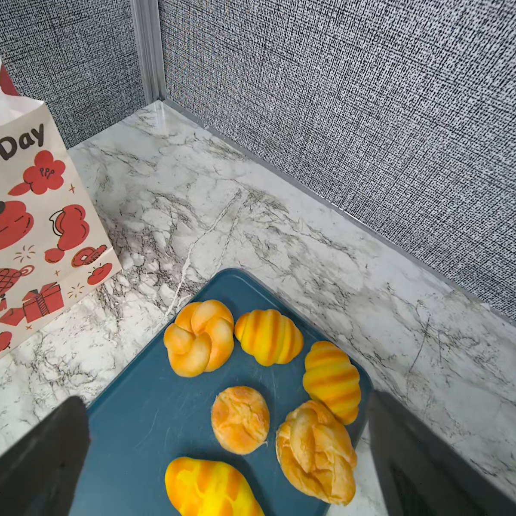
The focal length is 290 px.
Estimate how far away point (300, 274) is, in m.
0.483
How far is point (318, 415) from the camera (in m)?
0.328
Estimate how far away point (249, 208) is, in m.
0.551
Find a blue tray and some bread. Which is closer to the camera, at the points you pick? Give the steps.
Blue tray: pixel (150, 425), depth ≈ 35.0 cm
Bread: pixel (313, 446), depth ≈ 31.1 cm
Compare the depths: 31.1 < 35.0
Closer to the camera: bread
